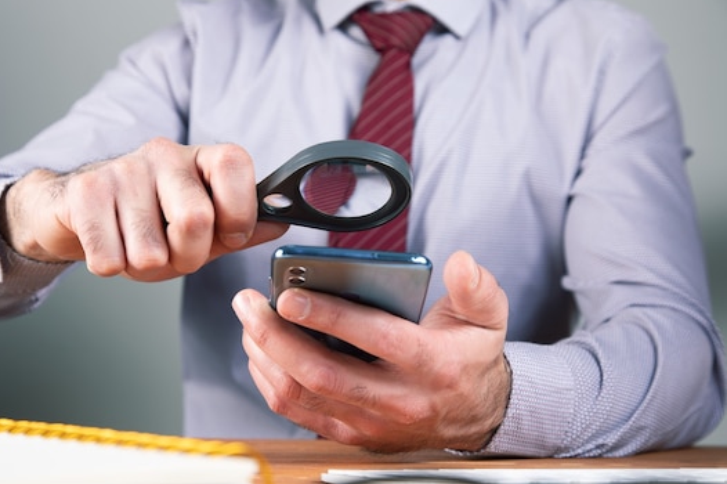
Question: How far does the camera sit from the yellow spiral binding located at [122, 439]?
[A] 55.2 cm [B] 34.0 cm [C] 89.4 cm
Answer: [A] 55.2 cm

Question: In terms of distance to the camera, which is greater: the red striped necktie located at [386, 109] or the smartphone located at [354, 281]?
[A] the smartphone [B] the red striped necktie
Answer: [B] the red striped necktie

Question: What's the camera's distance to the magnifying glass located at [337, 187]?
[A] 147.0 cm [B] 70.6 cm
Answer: [B] 70.6 cm

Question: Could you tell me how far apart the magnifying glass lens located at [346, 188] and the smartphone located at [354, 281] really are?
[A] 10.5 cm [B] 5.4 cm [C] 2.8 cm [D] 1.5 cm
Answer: [A] 10.5 cm

